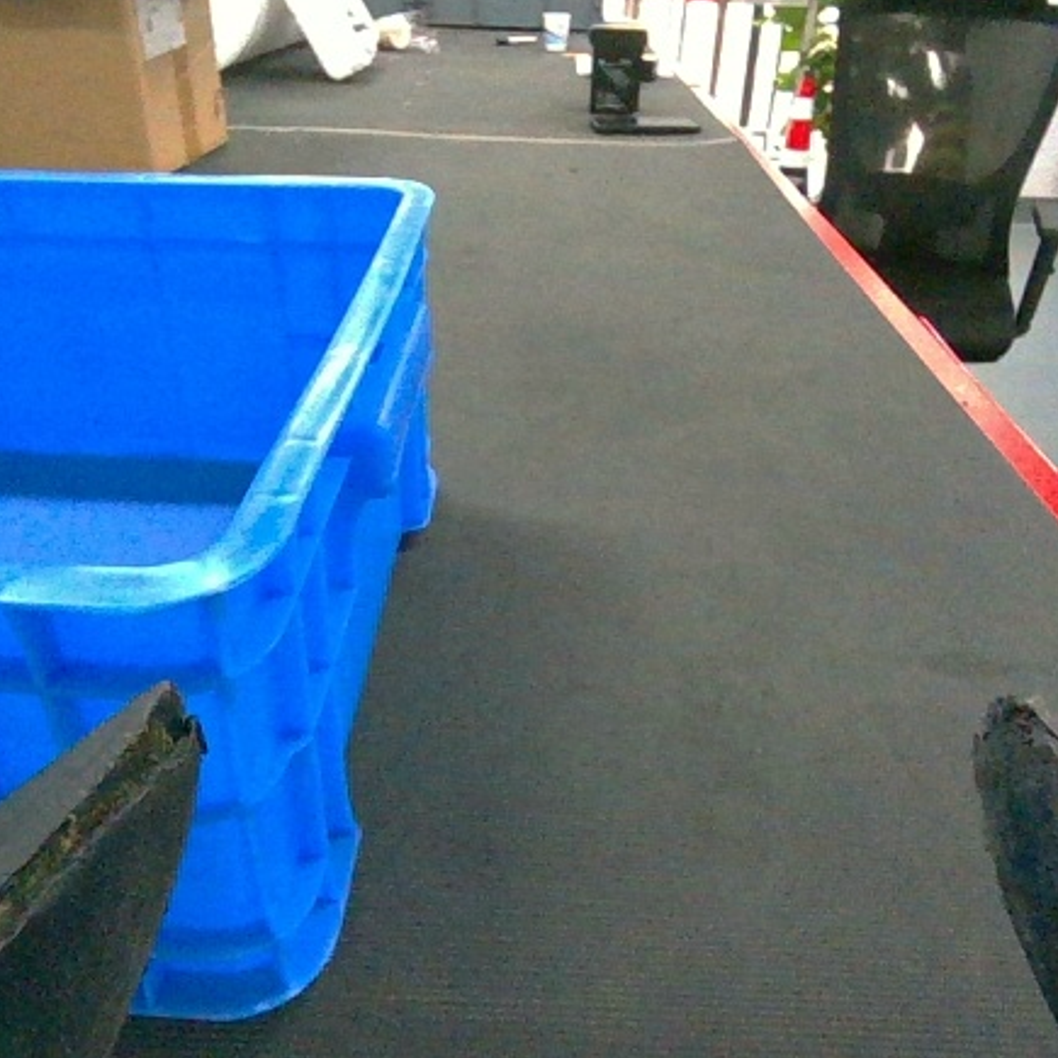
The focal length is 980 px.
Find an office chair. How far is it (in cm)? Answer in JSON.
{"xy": [952, 127], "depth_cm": 200.5}
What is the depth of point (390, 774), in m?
0.38
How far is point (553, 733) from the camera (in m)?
0.40
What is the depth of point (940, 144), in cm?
202.5
